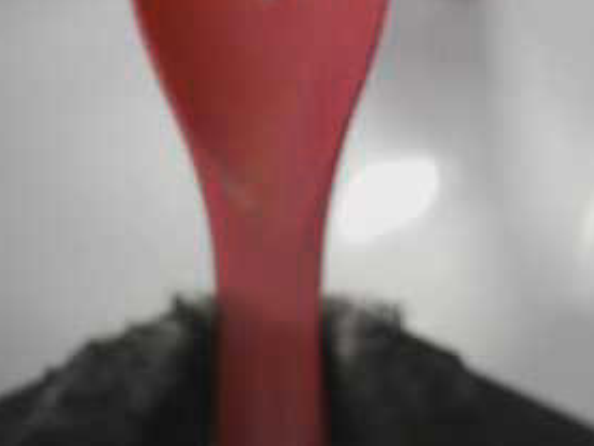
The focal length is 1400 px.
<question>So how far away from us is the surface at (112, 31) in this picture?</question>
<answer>239 millimetres.</answer>
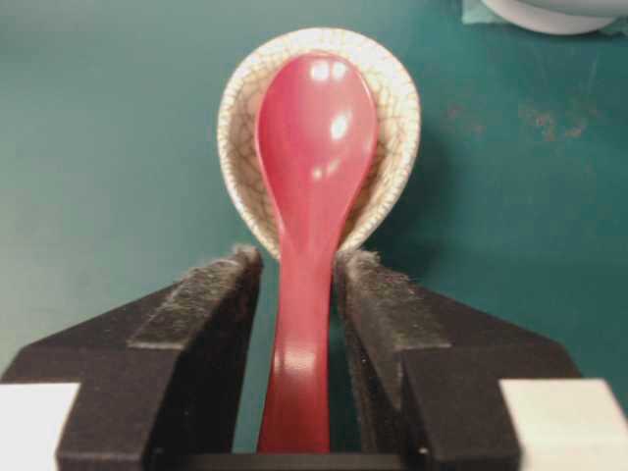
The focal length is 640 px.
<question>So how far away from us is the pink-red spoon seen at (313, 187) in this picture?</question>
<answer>192 millimetres.</answer>
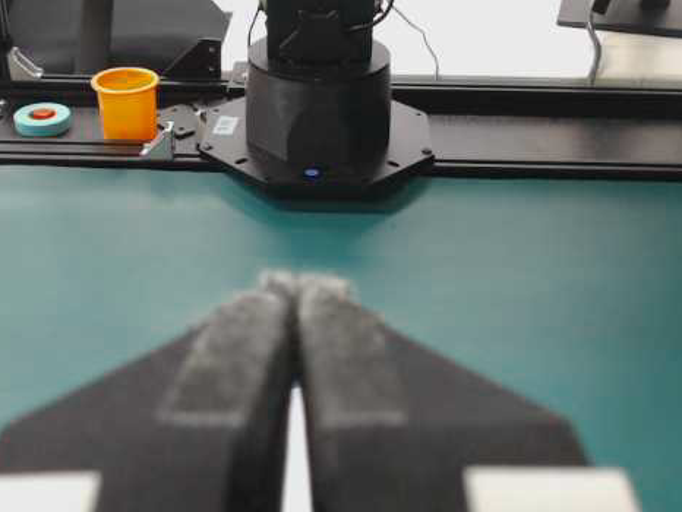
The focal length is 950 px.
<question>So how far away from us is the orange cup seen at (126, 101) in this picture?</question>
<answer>861 millimetres.</answer>
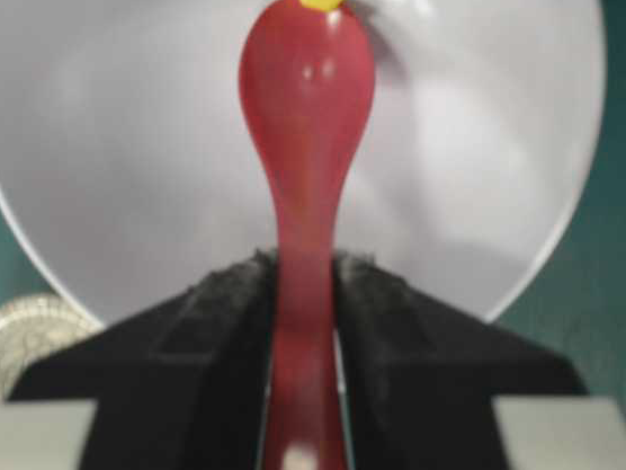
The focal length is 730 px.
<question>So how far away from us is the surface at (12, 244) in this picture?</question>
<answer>264 millimetres.</answer>
